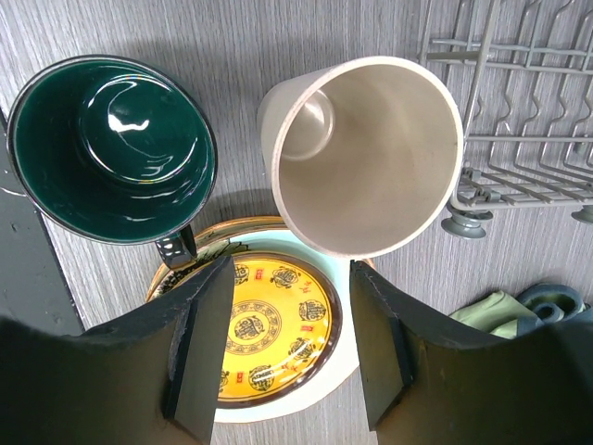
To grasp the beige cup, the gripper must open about 8.6 centimeters.
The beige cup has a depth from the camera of 24.1 centimeters.
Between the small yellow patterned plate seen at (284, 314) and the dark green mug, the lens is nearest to the dark green mug.
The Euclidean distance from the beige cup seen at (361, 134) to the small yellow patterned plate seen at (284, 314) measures 15.7 centimeters.
